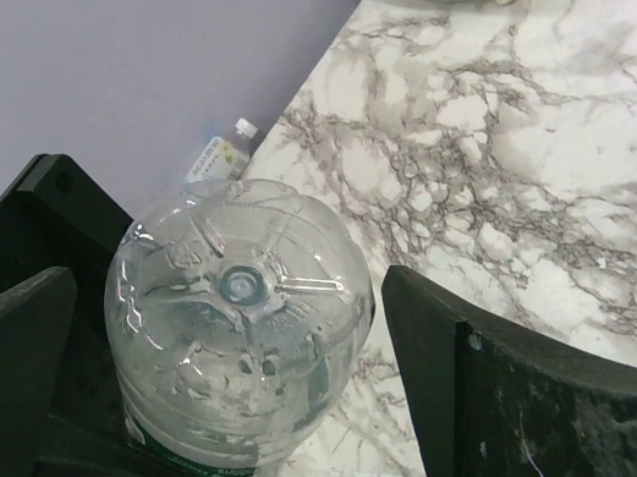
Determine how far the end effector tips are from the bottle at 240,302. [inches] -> 1.0
